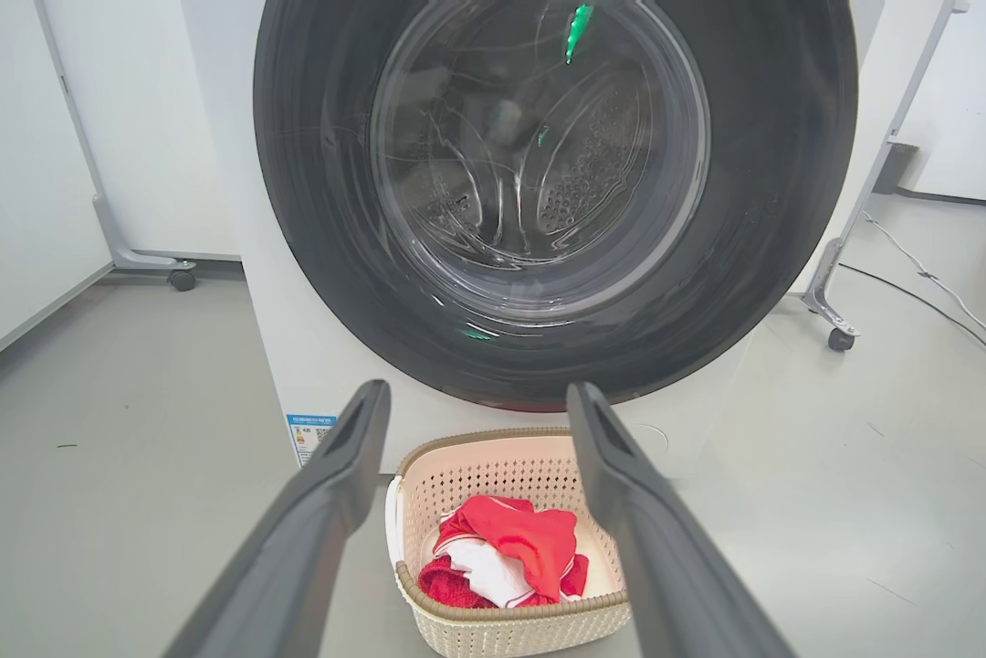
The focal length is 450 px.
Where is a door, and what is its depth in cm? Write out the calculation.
Pixel: (770, 183)
Edges: (272, 206), (833, 206)
Span in the image = 833 - 272 = 561 px
True span ≈ 46.5 cm
Distance from the camera = focal length × true span / span in the image = 450 × 46.5 / 561 = 37.3 cm
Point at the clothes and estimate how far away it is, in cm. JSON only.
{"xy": [513, 539], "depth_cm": 47.6}
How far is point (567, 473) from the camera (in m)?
0.605
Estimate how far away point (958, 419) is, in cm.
89.0
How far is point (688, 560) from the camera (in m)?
0.061
